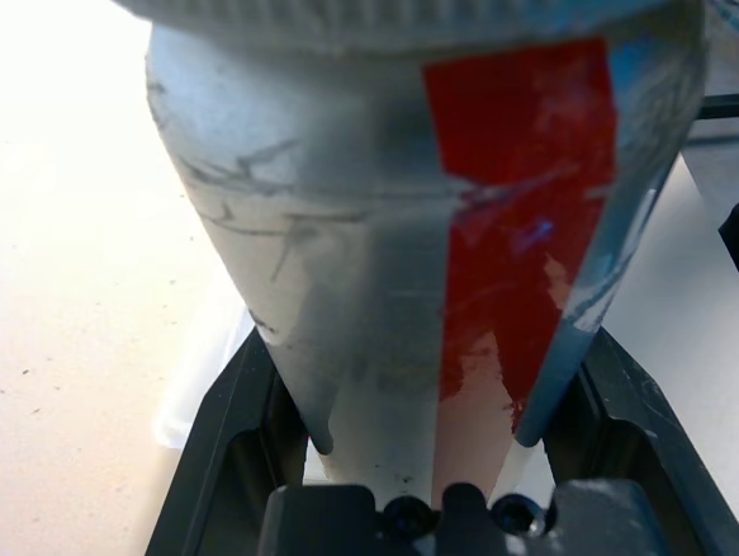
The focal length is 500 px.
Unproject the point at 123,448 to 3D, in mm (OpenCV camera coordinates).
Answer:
(-101, 70, 205)

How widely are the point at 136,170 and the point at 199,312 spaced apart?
0.456ft

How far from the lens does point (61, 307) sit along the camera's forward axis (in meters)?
0.254

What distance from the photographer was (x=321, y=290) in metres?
0.058

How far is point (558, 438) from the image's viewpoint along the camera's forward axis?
9.0cm

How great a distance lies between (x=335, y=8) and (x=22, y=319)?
0.271 meters

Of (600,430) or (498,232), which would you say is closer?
(498,232)

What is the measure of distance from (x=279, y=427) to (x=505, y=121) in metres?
0.062

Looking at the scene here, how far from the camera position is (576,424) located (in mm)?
84

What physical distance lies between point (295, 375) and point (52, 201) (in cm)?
30.5

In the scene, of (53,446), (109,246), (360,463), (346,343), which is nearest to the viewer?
(346,343)

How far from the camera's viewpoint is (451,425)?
0.076m

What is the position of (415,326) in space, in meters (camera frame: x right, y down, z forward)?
(0.005, 0.006, 0.060)

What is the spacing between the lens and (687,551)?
62 mm

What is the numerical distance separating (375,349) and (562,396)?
4.1 centimetres

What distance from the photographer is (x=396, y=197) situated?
0.160ft

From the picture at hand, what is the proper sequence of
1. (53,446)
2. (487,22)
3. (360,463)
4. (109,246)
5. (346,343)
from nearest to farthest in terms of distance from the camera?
1. (487,22)
2. (346,343)
3. (360,463)
4. (53,446)
5. (109,246)

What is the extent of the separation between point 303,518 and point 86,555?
0.167m

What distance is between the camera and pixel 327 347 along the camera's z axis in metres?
0.066

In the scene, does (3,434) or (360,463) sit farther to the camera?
(3,434)

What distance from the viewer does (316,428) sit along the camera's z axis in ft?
0.288

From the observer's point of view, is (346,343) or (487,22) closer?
(487,22)

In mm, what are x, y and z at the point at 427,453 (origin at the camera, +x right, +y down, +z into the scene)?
(10, 29, 83)
